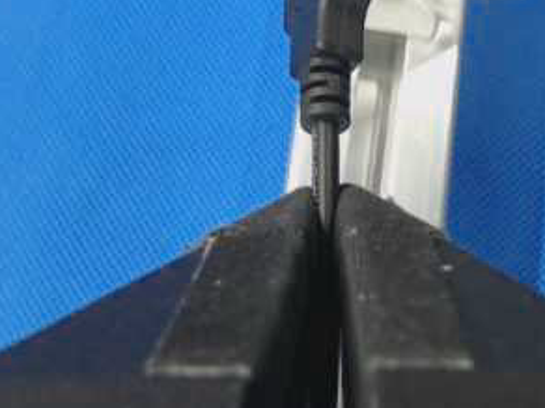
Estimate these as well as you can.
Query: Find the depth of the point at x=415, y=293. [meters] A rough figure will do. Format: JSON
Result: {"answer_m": 0.10}
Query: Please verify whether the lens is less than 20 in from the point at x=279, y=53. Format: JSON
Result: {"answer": true}
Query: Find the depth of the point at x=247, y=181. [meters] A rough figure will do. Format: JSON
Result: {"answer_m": 0.25}
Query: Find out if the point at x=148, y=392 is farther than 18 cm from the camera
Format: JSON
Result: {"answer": false}
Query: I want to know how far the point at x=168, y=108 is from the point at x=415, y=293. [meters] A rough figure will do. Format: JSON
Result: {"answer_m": 0.15}
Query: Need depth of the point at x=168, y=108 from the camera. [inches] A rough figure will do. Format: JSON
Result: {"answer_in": 10}
